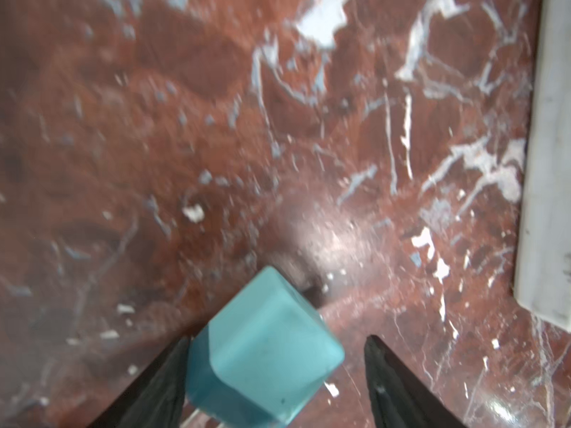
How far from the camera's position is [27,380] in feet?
0.272

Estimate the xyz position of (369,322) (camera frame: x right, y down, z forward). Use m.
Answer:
(0.043, 0.052, 0.125)

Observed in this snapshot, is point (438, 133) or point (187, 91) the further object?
point (438, 133)

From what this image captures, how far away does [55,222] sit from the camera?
0.074 meters

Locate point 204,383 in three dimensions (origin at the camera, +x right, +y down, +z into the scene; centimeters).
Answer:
(-2.6, 5.1, 7.7)

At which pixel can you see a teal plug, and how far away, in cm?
(262,348), 7.8 cm

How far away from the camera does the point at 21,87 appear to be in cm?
6.4

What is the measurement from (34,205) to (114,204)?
0.022 meters

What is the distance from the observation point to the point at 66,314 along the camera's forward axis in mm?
82

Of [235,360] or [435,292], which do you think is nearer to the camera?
[235,360]

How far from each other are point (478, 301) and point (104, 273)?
19.2 cm

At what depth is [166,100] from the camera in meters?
0.075

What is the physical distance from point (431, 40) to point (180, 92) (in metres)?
0.098

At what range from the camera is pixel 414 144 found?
0.106m

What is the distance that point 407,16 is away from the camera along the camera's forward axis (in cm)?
9.2

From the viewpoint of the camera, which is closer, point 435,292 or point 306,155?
point 306,155

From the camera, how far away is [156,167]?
0.259ft

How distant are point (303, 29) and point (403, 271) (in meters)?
0.109
